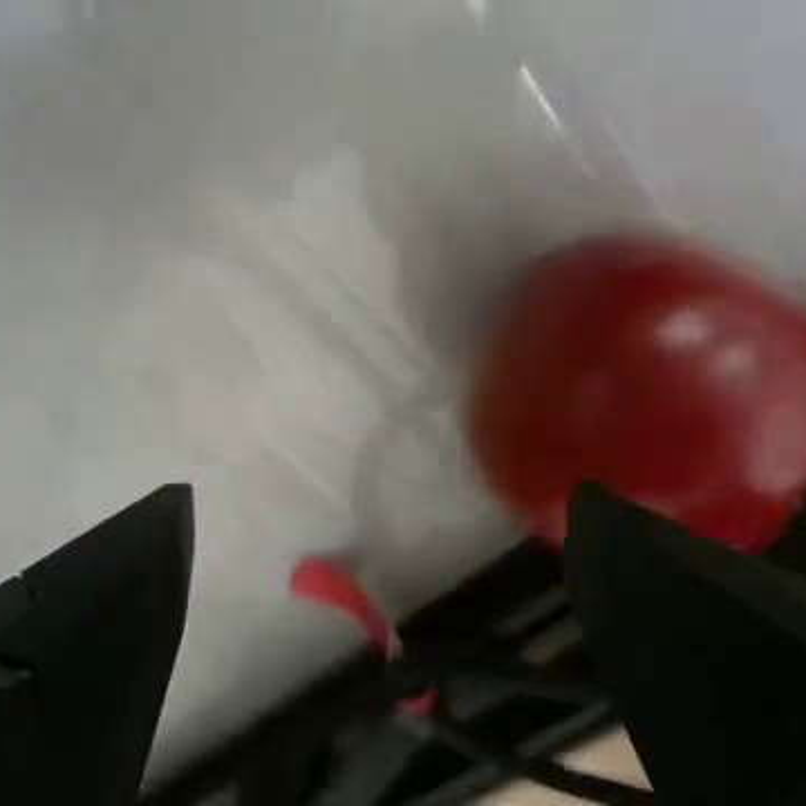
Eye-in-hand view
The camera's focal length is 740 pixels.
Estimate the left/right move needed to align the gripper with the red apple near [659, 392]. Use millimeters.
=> Something like 51 mm right.
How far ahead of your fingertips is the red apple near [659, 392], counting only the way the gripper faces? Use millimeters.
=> Looks like 33 mm.
